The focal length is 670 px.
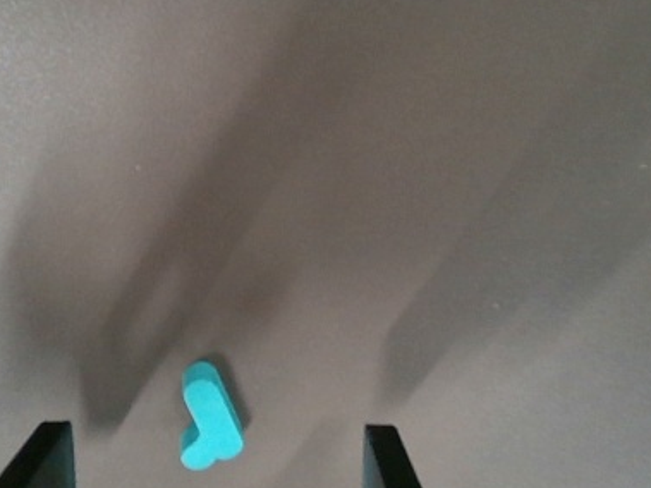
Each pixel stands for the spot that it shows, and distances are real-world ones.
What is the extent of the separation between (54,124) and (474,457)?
145 millimetres

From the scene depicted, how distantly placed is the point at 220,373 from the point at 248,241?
0.036 meters

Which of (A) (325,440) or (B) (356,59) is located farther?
(A) (325,440)

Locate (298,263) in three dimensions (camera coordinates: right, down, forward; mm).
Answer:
(-7, 5, 160)

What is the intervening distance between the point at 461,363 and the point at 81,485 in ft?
0.345

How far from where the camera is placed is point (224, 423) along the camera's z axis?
164 millimetres

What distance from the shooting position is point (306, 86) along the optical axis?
0.143 meters

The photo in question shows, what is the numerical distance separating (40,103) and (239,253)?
5.5 cm

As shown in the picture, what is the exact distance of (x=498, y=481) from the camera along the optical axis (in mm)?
202

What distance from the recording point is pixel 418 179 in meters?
0.158

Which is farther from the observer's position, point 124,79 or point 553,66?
point 553,66

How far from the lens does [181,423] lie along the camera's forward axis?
0.171 meters

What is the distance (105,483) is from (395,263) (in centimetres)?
9.5

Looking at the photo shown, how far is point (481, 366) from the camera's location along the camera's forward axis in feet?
0.604

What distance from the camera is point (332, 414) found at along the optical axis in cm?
18.0

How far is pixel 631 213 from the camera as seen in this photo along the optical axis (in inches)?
6.88

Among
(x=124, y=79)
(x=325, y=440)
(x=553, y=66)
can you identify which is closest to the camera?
(x=124, y=79)

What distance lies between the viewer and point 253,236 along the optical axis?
0.507 feet

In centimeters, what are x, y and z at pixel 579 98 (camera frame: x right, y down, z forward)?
(5.9, -3.4, 15.9)

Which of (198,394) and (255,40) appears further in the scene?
(198,394)

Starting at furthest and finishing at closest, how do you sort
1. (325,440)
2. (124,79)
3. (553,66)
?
1. (325,440)
2. (553,66)
3. (124,79)

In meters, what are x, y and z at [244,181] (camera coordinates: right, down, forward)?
(-0.018, -0.014, 0.149)

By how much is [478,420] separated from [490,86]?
0.093 meters
